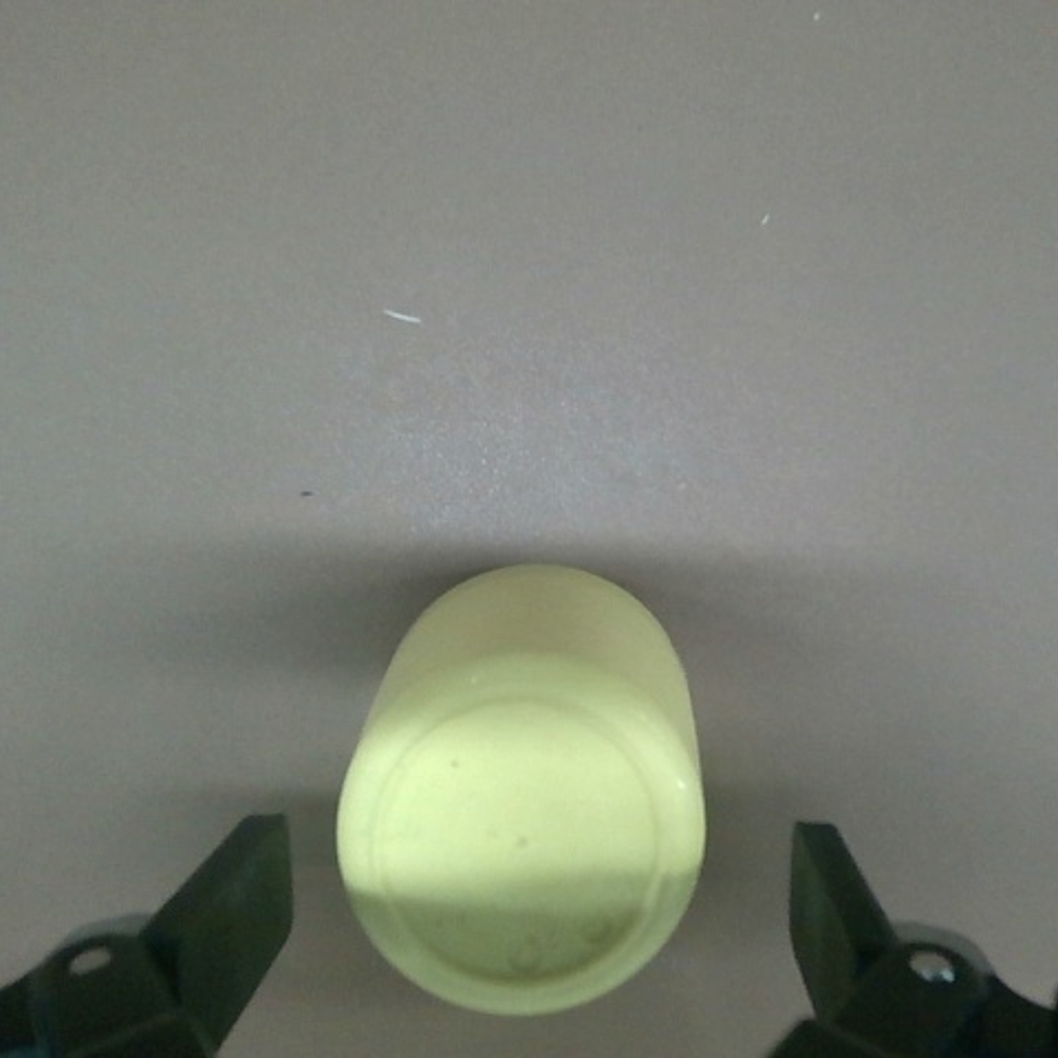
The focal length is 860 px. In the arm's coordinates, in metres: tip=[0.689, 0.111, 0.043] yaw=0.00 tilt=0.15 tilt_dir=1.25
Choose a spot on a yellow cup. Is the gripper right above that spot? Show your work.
Yellow cup: pixel (519, 827)
Where the gripper would land: (548, 842)
Error right in the picture: about -0.004 m
Error up in the picture: about 0.015 m
Picture right, in the arm's axes = (cos(yaw), sin(yaw)) = (cos(0.00), sin(0.00)) = (1.000, 0.000)
Picture up, in the arm's axes = (-sin(yaw), cos(yaw)) = (0.000, 1.000)
Move = error right * picture right + error up * picture up = -0.004 * (1.000, 0.000) + 0.015 * (0.000, 1.000) = (-0.004, 0.015) m
New position = tip + move = (0.689, 0.111) + (-0.004, 0.015) = (0.685, 0.126) m
Distance to move = sqrt((-0.004)^2 + 0.015^2) = 0.016 m
Lined up (within 0.02 m)? 0.016 < 0.02, so yes
